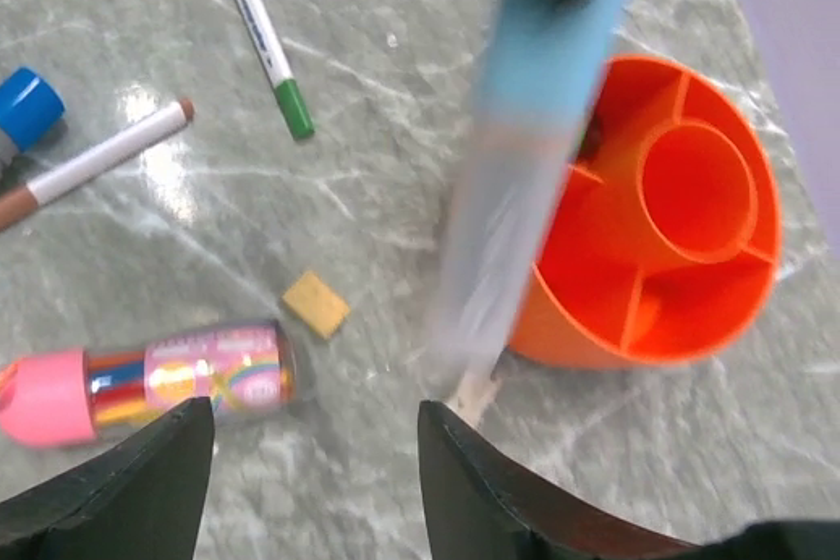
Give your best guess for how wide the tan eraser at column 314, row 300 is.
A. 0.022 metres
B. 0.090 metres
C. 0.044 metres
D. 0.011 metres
A

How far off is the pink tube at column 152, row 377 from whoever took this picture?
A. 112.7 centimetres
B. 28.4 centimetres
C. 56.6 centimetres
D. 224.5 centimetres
B

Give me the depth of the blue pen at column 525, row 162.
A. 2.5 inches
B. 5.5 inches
B

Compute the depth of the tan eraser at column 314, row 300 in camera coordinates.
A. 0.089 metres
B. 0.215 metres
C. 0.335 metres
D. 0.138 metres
C

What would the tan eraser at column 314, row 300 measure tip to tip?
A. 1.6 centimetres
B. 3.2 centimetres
B

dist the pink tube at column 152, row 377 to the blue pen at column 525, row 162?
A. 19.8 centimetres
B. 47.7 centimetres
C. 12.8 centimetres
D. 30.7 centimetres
A

